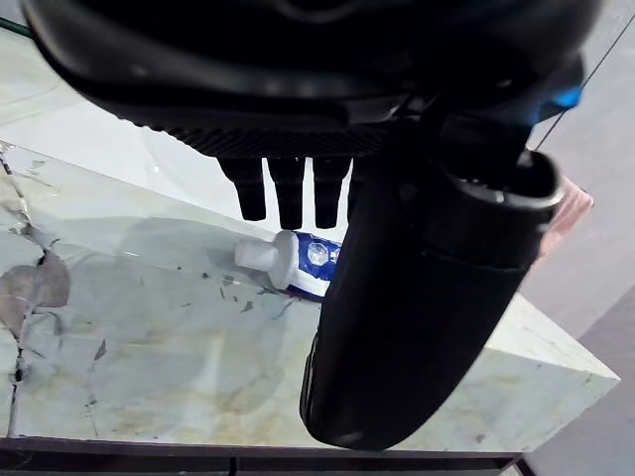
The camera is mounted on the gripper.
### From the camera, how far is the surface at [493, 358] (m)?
0.262 m

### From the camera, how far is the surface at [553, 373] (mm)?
302 mm

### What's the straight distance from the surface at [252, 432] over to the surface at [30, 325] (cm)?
15.2 cm

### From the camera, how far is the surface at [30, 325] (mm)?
134 mm

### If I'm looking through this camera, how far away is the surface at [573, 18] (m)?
0.039 m

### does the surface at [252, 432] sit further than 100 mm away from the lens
yes

